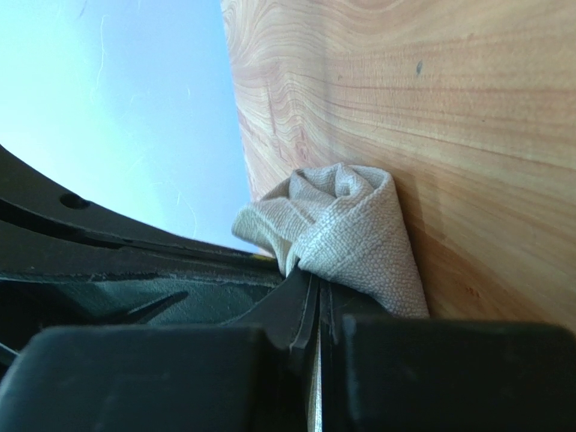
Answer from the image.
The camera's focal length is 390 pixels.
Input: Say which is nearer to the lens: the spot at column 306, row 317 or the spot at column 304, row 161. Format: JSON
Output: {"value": "spot at column 306, row 317"}
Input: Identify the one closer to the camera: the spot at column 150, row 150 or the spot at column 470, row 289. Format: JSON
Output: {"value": "spot at column 470, row 289"}
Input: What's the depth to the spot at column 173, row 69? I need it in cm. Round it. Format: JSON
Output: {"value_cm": 60}
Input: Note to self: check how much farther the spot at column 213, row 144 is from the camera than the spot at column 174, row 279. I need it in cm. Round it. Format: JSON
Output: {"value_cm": 53}
